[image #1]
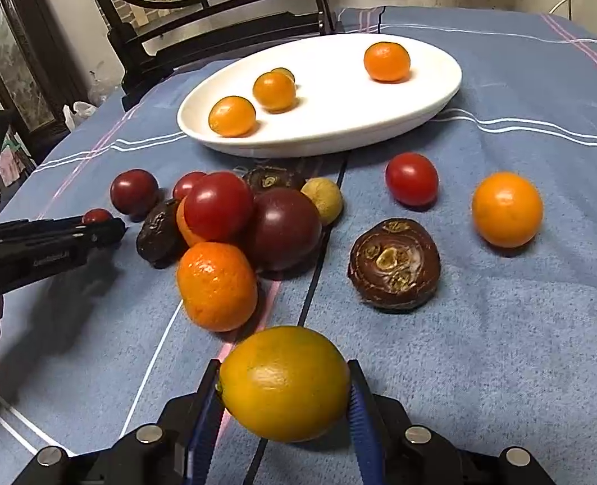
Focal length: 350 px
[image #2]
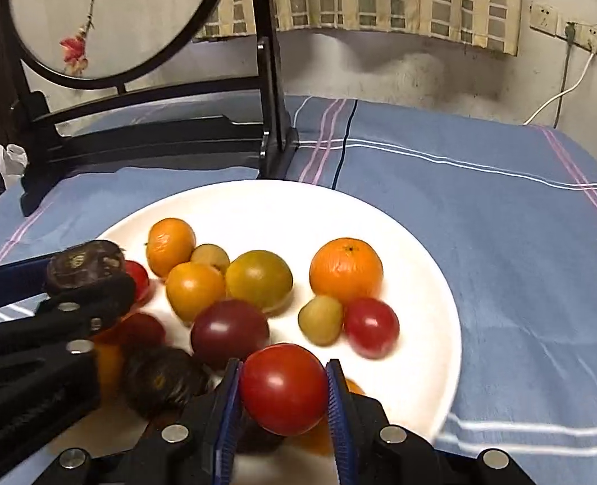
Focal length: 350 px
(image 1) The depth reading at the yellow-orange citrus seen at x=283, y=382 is 3.5in.
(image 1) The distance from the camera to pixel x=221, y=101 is 10.5in.
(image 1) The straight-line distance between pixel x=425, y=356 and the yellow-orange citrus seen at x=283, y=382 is 2.8in.
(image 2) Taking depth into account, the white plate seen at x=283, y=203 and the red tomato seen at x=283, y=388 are 7.5in apart.
